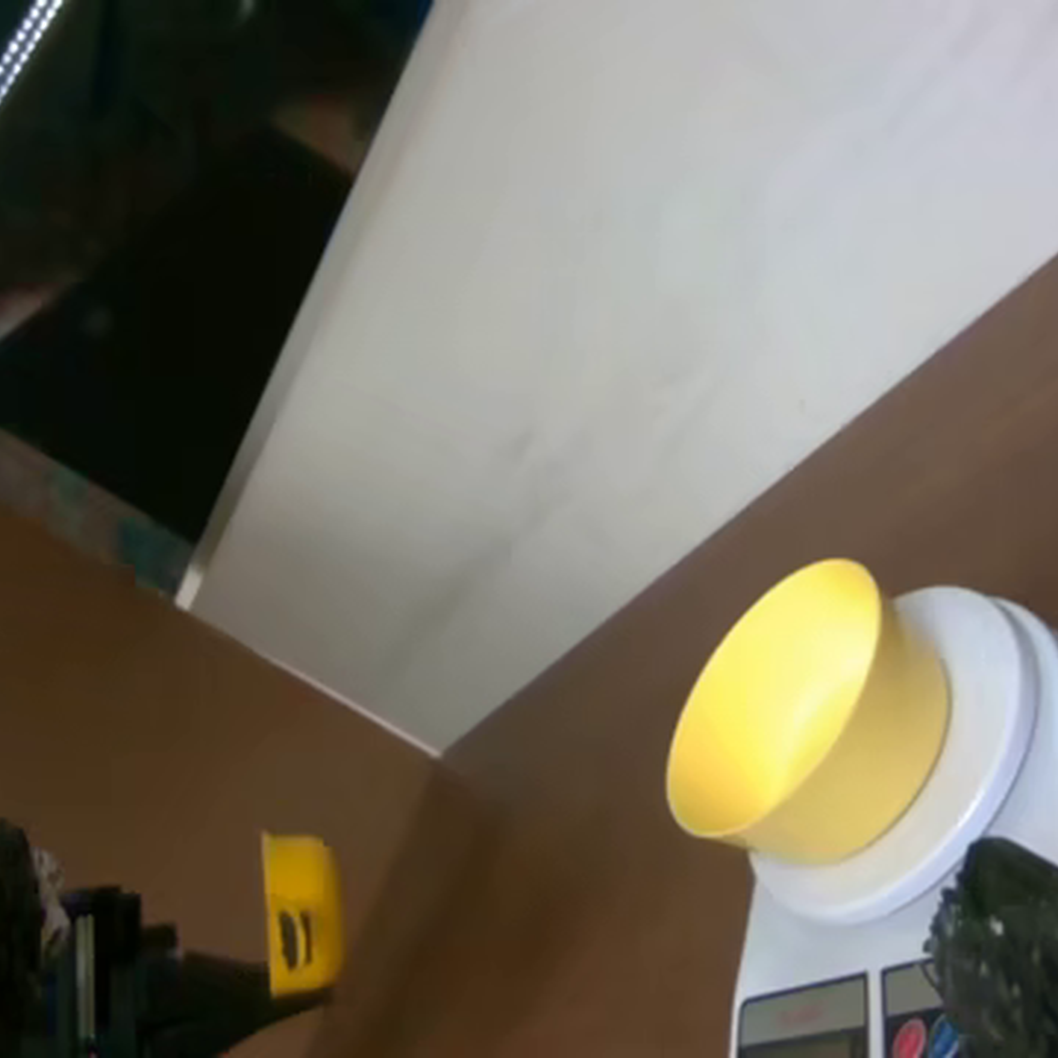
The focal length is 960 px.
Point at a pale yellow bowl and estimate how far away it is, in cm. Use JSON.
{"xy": [859, 730], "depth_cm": 30.7}
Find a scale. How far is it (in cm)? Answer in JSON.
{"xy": [836, 994], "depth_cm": 32.7}
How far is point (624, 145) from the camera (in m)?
0.593
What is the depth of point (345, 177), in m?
0.682
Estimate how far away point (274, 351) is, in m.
0.824
